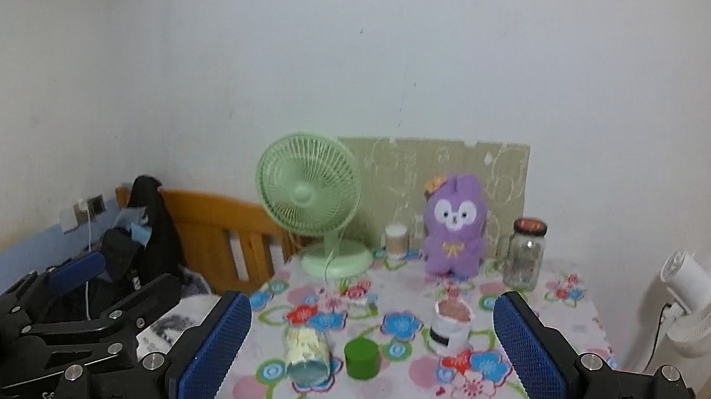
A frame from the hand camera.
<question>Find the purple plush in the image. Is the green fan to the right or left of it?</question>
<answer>left</answer>
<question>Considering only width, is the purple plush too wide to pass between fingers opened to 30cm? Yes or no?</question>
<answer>no</answer>
